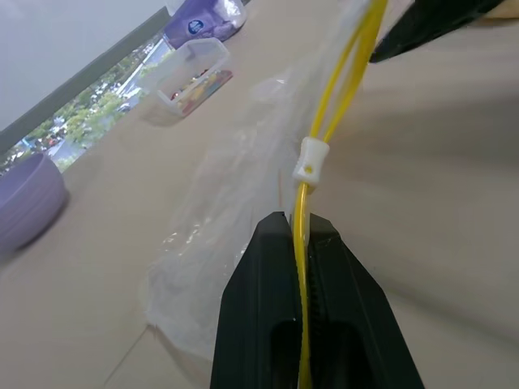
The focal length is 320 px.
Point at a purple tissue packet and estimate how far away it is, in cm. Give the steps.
Location: (208, 24)
Endpoints: (165, 26), (245, 14)
Apparent span = √((245 − 165)² + (26 − 14)²) = 81 px
Actual span ≈ 10.3 cm
Depth = focal length × actual span ÷ apparent span = 320 × 10.3 ÷ 81 = 40.7 cm
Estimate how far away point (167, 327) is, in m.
0.150
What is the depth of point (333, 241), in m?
0.073
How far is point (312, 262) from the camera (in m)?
0.068
